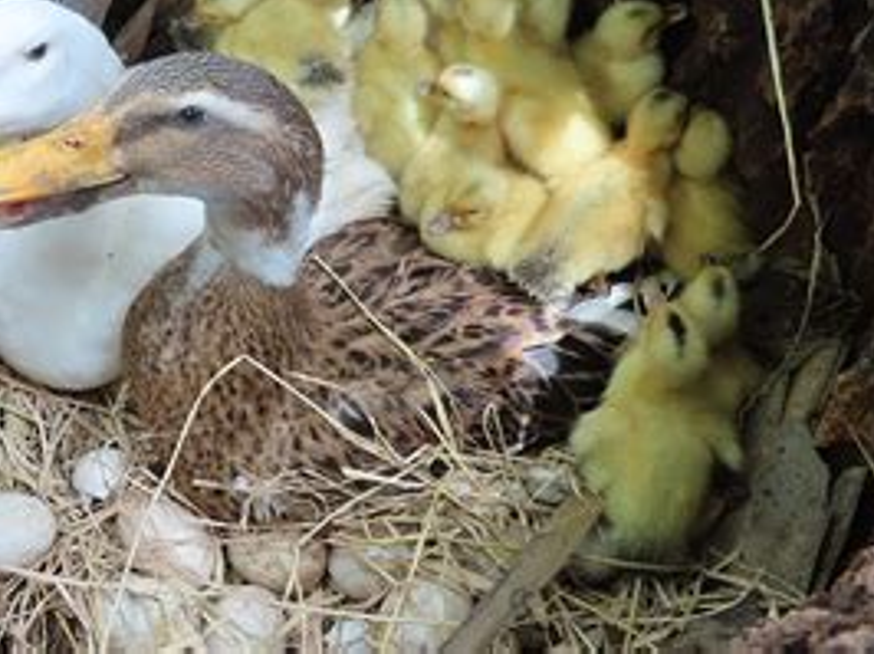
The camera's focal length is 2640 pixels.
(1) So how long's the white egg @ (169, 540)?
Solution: 0.2 feet
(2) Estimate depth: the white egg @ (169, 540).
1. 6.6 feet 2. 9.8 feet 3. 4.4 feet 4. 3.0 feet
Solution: 3
